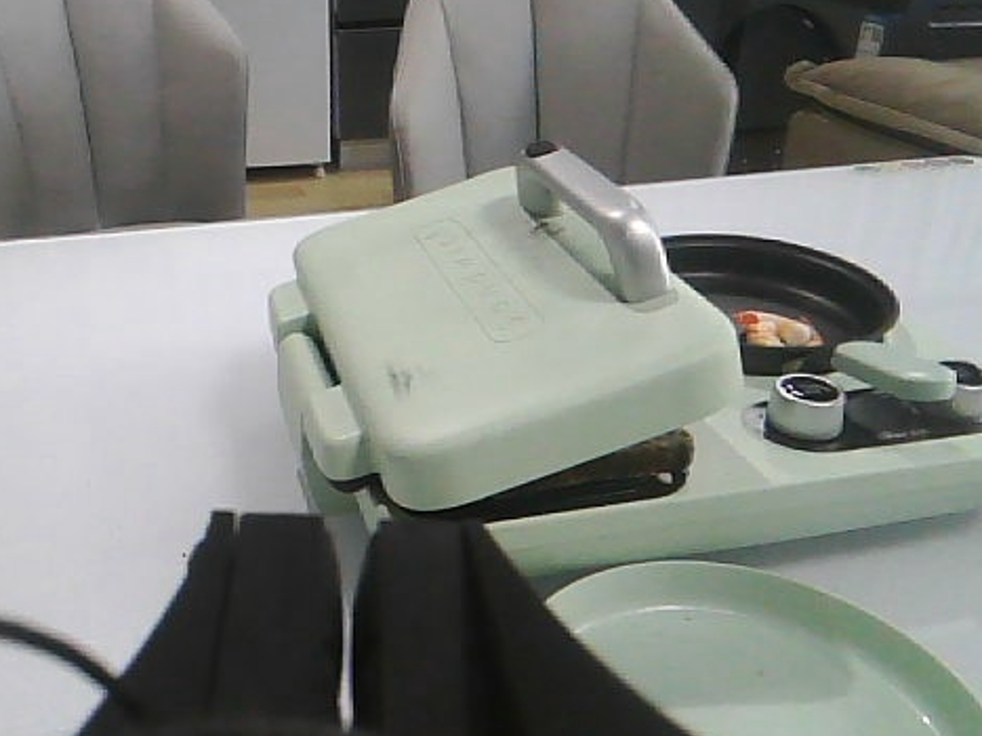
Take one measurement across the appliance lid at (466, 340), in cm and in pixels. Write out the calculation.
True size ≈ 19.3 cm
Endpoints: (287, 405), (665, 269)
Size in the image = √((665 − 287)² + (405 − 269)²) = 402 px
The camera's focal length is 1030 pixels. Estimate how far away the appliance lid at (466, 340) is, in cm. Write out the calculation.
Depth = focal length × true size / size in the image = 1030 × 19.3 / 402 = 49.5 cm
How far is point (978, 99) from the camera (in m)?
1.573
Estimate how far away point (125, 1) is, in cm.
167.6
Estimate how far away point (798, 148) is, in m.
1.904
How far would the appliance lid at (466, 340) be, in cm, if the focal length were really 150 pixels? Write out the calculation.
Depth = focal length × true size / size in the image = 150 × 19.3 / 402 = 7.2 cm
